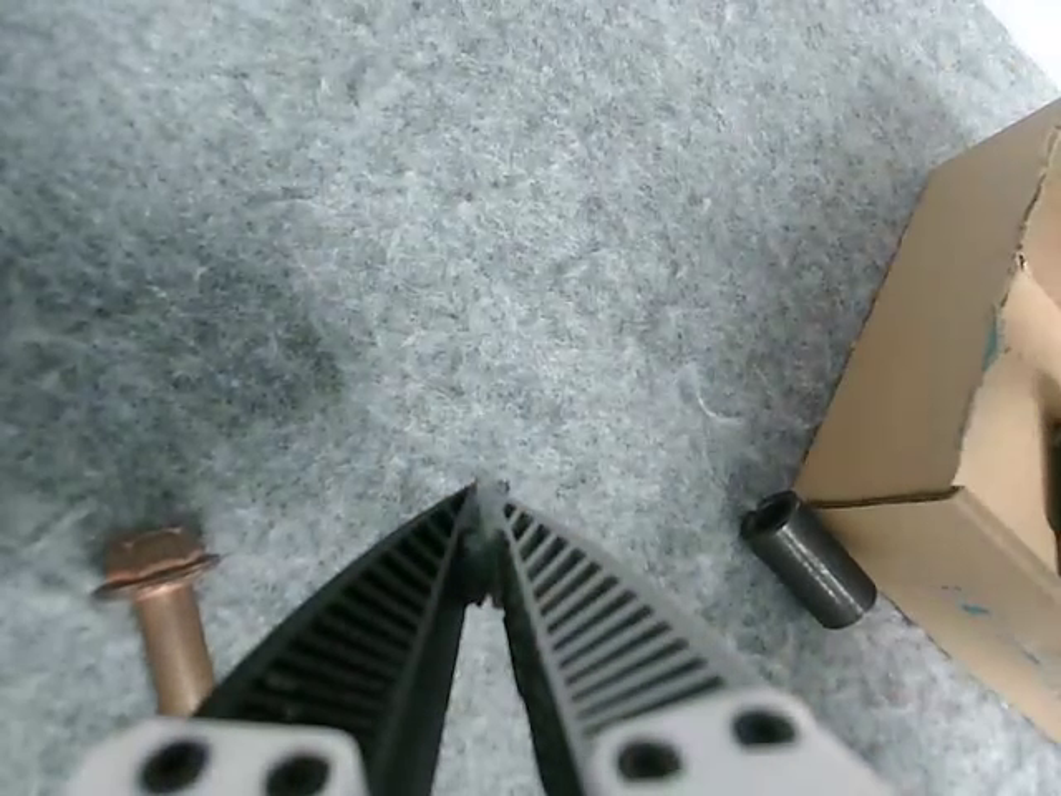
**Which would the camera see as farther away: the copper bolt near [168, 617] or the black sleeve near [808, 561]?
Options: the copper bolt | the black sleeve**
the black sleeve

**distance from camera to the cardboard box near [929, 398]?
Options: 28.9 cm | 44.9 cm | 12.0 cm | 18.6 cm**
18.6 cm

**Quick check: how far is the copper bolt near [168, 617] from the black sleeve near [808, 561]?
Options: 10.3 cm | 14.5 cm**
14.5 cm

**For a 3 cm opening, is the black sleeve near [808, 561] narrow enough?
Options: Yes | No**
Yes

